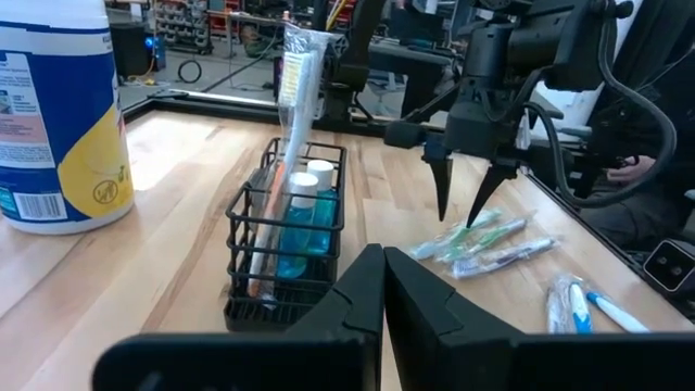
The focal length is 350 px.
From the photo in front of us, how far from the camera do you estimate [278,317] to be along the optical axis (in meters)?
0.256

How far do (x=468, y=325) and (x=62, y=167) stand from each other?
37.2 centimetres

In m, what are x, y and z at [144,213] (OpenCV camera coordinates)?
(-0.226, 0.016, 0.384)

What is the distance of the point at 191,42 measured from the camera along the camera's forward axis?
4.145m

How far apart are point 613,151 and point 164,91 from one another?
984mm

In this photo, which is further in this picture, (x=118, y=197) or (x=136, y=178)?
(x=136, y=178)

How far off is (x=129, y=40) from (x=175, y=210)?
386.2 centimetres

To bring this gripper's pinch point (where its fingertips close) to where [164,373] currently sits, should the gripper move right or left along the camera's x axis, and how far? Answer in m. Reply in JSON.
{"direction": "left", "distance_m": 0.029}

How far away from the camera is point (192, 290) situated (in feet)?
0.972

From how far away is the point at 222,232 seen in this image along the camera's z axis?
0.375 m

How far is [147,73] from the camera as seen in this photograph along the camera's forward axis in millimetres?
3594

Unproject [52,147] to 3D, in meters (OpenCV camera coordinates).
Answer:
(-0.254, -0.044, 0.296)

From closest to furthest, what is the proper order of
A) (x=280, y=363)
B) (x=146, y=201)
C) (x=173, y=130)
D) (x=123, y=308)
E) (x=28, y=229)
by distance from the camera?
(x=280, y=363)
(x=123, y=308)
(x=28, y=229)
(x=146, y=201)
(x=173, y=130)

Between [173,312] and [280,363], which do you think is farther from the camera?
[173,312]

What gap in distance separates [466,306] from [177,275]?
302mm

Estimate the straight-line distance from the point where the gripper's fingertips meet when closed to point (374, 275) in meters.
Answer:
0.028

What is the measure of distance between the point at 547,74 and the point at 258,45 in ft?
15.028

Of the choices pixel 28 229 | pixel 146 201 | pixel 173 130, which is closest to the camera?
pixel 28 229

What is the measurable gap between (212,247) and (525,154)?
1.041 ft

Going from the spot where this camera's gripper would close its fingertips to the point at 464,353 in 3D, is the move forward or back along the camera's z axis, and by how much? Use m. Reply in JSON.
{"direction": "back", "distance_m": 0.059}

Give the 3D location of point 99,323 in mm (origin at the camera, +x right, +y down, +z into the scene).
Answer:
(-183, 91, 254)

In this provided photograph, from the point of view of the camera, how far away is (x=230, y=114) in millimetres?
722

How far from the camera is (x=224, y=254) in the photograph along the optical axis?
343 millimetres

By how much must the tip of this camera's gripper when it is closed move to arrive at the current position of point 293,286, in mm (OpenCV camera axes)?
(-53, 47, 158)

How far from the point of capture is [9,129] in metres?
0.281

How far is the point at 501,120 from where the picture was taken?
1.011ft

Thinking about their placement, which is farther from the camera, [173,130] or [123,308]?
[173,130]
